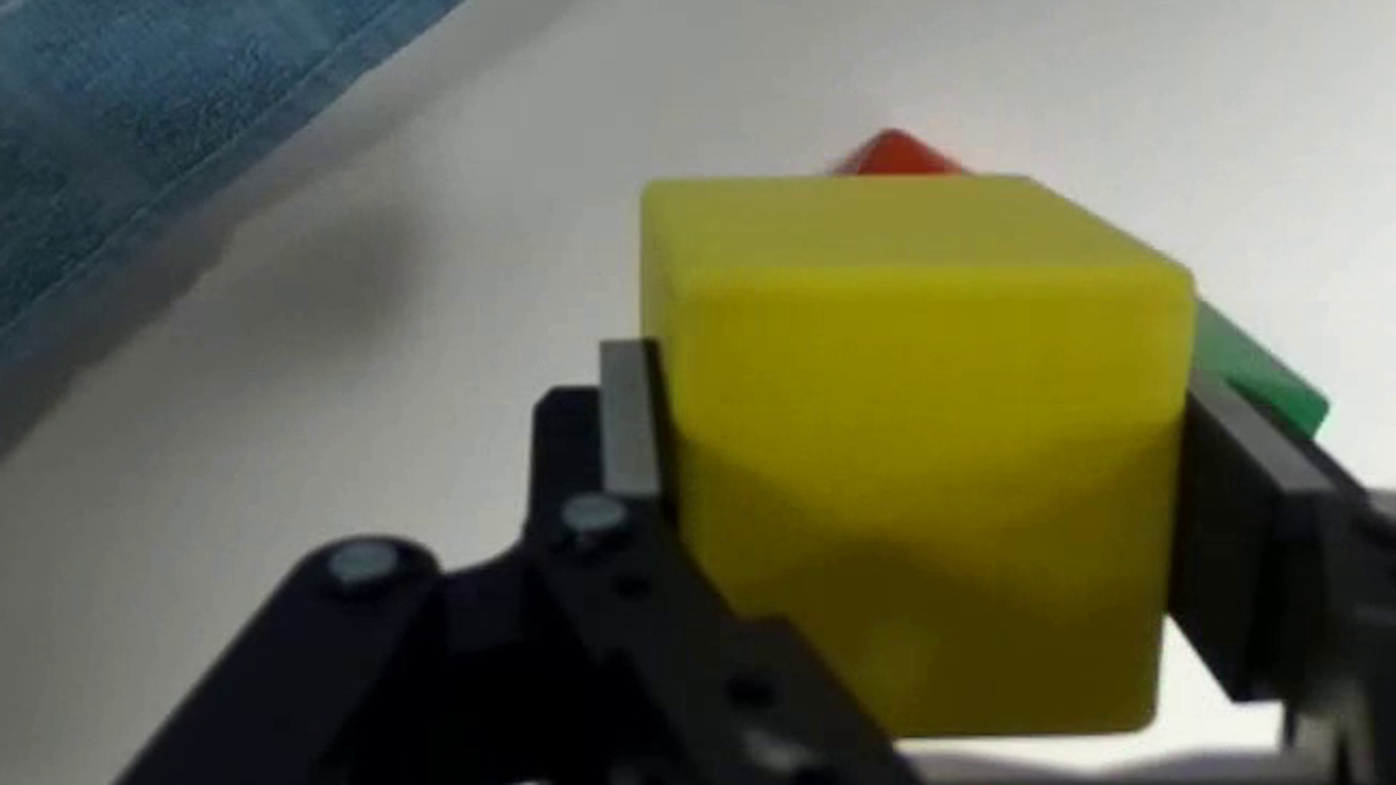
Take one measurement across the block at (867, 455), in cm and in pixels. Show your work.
True span ≈ 4.9 cm
Edge pixels: (674, 455), (1175, 455)
Span in the image = 1175 − 674 = 501 px
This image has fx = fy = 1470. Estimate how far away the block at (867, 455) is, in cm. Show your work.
Distance = focal length × true span ÷ span in the image = 1470 × 4.9 ÷ 501 = 14.4 cm
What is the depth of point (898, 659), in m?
0.150
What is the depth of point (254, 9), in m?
0.284
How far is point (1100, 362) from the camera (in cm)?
14.2
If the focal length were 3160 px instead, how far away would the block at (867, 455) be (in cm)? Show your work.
Distance = focal length × true span ÷ span in the image = 3160 × 4.9 ÷ 501 = 30.9 cm
